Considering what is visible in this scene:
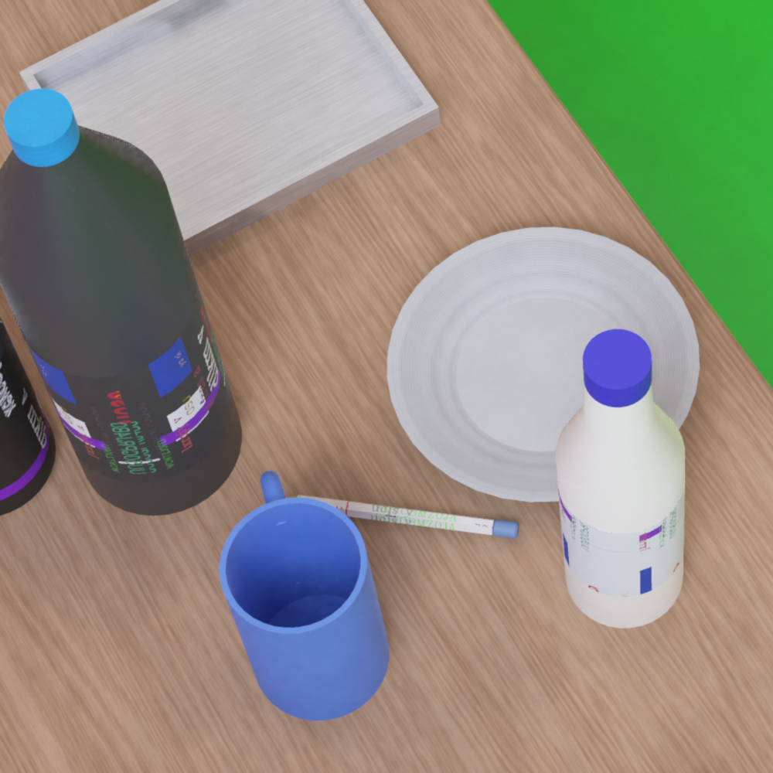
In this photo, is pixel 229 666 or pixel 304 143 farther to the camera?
pixel 304 143

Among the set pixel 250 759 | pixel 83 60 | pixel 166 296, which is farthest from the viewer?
pixel 83 60

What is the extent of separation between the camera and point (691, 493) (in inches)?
53.21

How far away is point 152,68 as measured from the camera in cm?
150.6

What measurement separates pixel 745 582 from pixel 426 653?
0.17 meters

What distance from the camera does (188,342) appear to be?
1256 millimetres

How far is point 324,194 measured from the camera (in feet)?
4.79

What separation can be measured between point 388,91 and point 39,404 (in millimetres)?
283

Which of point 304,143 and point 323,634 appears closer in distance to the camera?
point 323,634

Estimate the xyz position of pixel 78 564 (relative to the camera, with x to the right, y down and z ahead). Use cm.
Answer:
(-16.1, 9.3, 136.5)

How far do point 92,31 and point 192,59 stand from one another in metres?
0.07

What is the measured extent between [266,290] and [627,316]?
0.654ft

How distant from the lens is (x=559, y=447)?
1.21m

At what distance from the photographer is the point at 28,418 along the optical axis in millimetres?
1334

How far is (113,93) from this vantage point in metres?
1.50

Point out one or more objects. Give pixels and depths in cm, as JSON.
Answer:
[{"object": "pencil", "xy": [423, 518], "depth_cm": 135.0}]

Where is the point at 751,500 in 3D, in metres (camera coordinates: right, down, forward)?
(0.189, 0.059, 1.346)

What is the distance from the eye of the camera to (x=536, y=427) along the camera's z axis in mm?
1373
